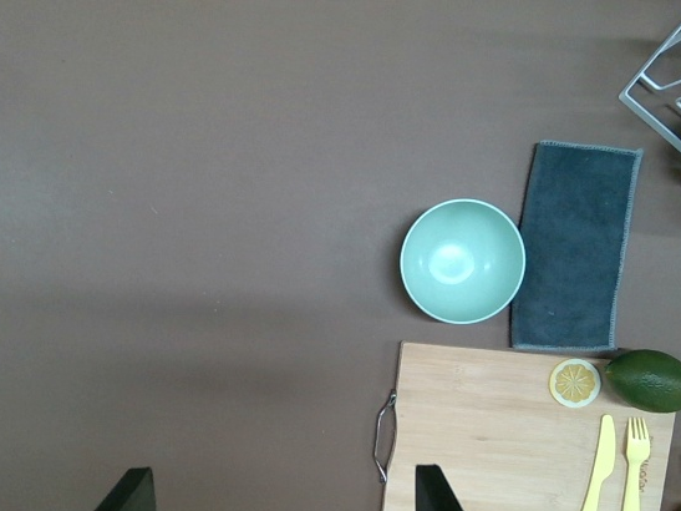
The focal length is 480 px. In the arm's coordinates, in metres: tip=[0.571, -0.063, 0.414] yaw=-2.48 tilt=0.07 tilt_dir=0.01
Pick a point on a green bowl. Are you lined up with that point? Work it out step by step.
Green bowl: pixel (462, 254)
Where the gripper would land: (323, 324)
Gap right in the picture ~ 0.161 m
Gap up in the picture ~ 0.080 m
Picture right, in the arm's axes = (cos(yaw), sin(yaw)) = (cos(-2.48), sin(-2.48)) = (-0.789, -0.614)
Picture up, in the arm's axes = (-sin(yaw), cos(yaw)) = (0.614, -0.789)
Move = gap right * picture right + gap up * picture up = 0.161 * (-0.789, -0.614) + 0.080 * (0.614, -0.789) = (-0.078, -0.162) m
Goal = tip + move = (0.571, -0.063) + (-0.078, -0.162) = (0.493, -0.225) m
Distance to move = sqrt((-0.078)**2 + (-0.162)**2) = 0.180 m
Lined up (within 0.02 m)? 0.180 >= 0.02, so no
